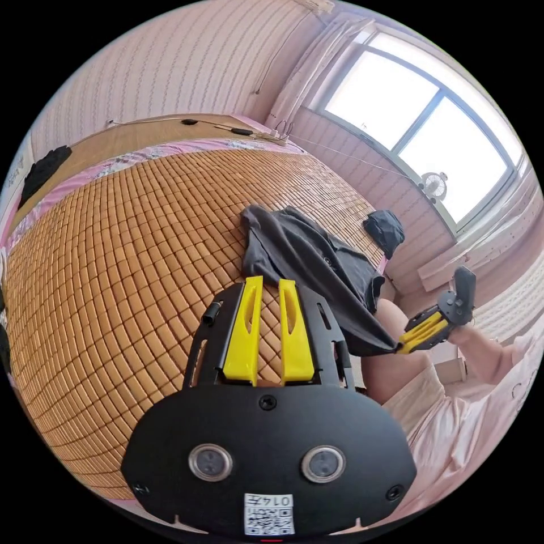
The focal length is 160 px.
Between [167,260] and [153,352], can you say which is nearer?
[153,352]

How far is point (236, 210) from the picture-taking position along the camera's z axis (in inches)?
16.89

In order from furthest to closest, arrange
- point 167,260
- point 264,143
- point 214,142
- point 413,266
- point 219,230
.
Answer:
point 413,266 → point 264,143 → point 214,142 → point 219,230 → point 167,260

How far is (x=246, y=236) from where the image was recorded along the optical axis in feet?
1.277

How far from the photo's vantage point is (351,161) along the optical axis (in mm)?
1336

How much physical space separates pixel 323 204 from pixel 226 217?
465 mm

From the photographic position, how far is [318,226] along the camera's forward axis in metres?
0.512

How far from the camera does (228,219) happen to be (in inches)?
15.76

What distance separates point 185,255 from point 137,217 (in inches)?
7.32

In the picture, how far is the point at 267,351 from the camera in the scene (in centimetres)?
27.2

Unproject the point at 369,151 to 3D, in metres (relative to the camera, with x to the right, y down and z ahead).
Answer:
(0.968, -1.287, 1.137)

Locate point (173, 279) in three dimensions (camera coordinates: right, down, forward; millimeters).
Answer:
(-196, 2, 272)

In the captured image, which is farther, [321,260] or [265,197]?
[265,197]

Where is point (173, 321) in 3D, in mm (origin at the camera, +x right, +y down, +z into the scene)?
(-175, 75, 238)

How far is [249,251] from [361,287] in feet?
1.211

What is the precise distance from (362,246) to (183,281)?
66.2 centimetres

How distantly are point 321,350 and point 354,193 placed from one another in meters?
1.239

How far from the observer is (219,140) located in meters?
0.670

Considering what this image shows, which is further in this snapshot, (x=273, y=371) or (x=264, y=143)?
(x=264, y=143)

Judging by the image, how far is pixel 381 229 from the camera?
0.663m

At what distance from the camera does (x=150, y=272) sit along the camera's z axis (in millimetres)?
257

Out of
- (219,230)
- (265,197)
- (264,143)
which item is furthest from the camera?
(264,143)

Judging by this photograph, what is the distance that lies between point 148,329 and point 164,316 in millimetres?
37
